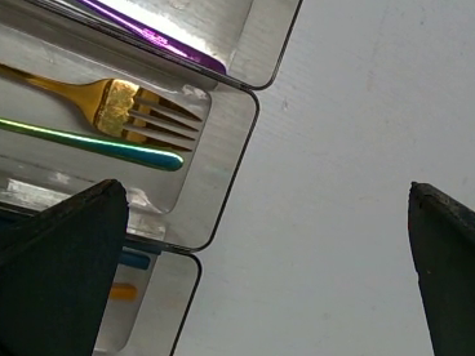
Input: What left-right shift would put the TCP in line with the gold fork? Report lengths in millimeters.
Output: Left 74 mm
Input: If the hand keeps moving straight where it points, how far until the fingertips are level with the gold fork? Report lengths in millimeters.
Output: 88 mm
